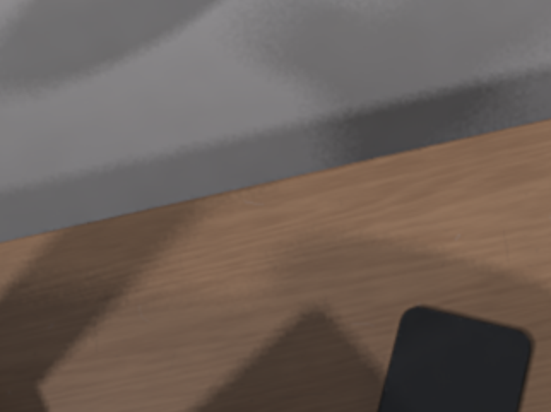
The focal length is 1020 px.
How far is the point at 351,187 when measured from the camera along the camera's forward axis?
2.024 feet

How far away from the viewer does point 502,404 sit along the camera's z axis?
560 millimetres

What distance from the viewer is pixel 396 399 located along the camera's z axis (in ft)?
1.868

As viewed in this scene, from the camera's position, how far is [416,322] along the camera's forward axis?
58.0 centimetres

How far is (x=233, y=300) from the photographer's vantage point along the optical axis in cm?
60.8

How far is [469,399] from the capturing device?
0.564m

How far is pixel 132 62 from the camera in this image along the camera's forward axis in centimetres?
76.4

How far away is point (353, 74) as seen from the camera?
2.806ft
